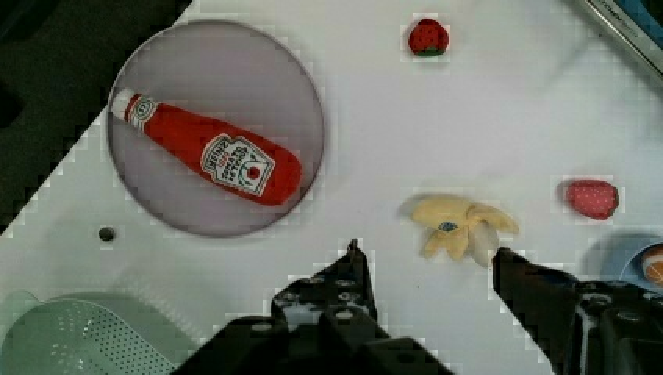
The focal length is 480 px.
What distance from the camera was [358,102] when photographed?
587 mm

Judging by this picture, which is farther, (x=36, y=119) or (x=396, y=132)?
(x=36, y=119)

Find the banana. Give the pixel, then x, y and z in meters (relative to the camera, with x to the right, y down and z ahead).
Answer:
(462, 227), at (0.144, 0.052, 0.561)

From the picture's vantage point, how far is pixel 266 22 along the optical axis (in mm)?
593

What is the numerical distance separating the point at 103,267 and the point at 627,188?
25.17 inches

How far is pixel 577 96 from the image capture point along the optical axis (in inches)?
23.20

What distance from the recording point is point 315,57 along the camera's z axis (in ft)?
1.94

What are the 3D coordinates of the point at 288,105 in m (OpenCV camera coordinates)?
(-0.058, -0.091, 0.570)

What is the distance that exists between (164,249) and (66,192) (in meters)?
0.14

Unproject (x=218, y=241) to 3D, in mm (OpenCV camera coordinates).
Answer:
(-146, 72, 589)

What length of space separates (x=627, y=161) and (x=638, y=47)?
0.13 metres

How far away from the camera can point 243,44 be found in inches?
22.40

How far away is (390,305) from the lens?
0.58 m

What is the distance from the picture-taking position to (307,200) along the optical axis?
58.2cm

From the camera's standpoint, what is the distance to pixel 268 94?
570 mm

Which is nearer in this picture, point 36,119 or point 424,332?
point 424,332

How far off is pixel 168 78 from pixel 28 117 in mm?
900
